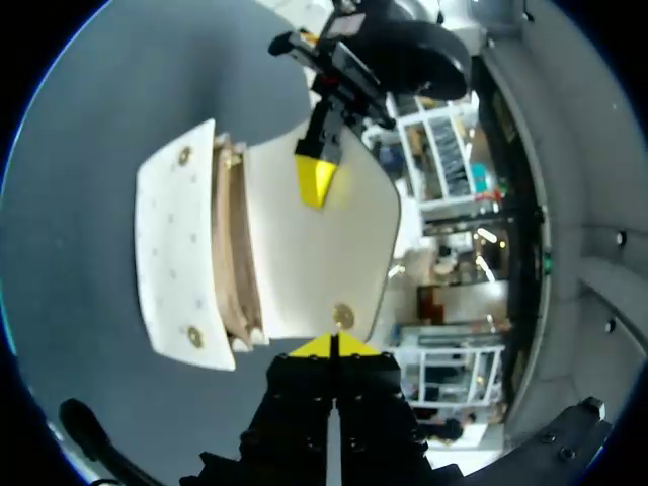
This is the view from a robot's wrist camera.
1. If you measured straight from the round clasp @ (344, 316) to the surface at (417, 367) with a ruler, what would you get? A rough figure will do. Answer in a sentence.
The round clasp @ (344, 316) and the surface at (417, 367) sit about 3.9 m from each other.
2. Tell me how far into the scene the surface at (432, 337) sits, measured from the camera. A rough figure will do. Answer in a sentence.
In camera coordinates, the surface at (432, 337) has a depth of 2.8 m.
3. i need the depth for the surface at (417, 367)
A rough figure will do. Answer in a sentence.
The image puts the surface at (417, 367) at a depth of 3.2 m.
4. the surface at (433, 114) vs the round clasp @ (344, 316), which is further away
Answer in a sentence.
Between the surface at (433, 114) and the round clasp @ (344, 316), the object deeper in the scene is the surface at (433, 114).
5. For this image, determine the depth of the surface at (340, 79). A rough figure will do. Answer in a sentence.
Relative to the camera, the surface at (340, 79) sits at a depth of 0.1 m.
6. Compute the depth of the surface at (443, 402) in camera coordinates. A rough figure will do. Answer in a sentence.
The estimated depth of the surface at (443, 402) from the camera is 2.8 m.
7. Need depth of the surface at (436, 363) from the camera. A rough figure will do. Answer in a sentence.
The depth of the surface at (436, 363) is 2.8 m.
